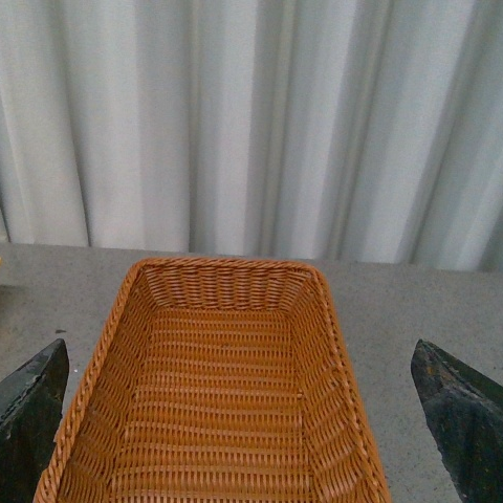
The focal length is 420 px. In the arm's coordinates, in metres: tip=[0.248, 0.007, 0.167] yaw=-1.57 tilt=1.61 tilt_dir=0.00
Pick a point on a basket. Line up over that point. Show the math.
Basket: pixel (216, 395)
Spot straight below the gripper: below the picture
Error right in the picture ~ 0.006 m
Error up in the picture ~ 0.232 m
Picture right, in the arm's axes = (cos(yaw), sin(yaw)) = (cos(-1.57), sin(-1.57)) = (0.001, -1.000)
Picture up, in the arm's axes = (-sin(yaw), cos(yaw)) = (1.000, 0.001)
Move = error right * picture right + error up * picture up = 0.006 * (0.001, -1.000) + 0.232 * (1.000, 0.001) = (0.232, -0.006) m
Target = tip + move = (0.248, 0.007) + (0.232, -0.006) = (0.480, 0.001) m
Distance to move = sqrt(0.232**2 + (-0.006)**2) = 0.232 m
Lined up to begin with (within 0.02 m)? 0.232 >= 0.02, so no
